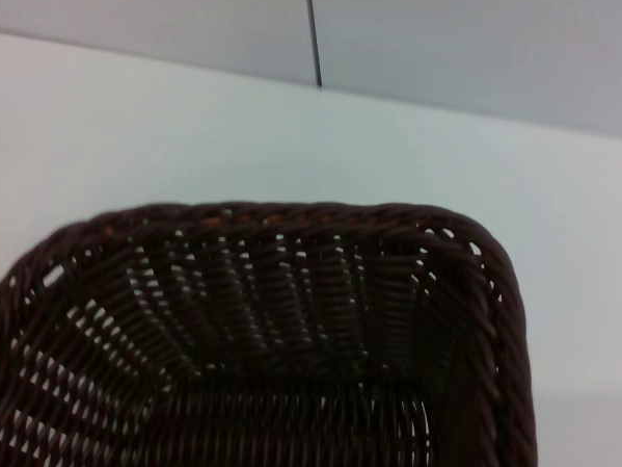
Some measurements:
Q: I want to know how far point x=586, y=218 is from the camera. Give it in millimeters. Just the number.
A: 368
Q: Along the viewing direction, how far away is point x=427, y=13, in millimeters? Just the number.
A: 364
Q: Along the viewing direction, how far away is point x=1, y=45, in millimeters? Just the number.
A: 503
Q: Of point x=53, y=156 and point x=591, y=26, which lies nearer to the camera?
A: point x=591, y=26
Q: what's the gap in depth from point x=543, y=45 to point x=193, y=93
Give it in millimeters. Just the number.
A: 101
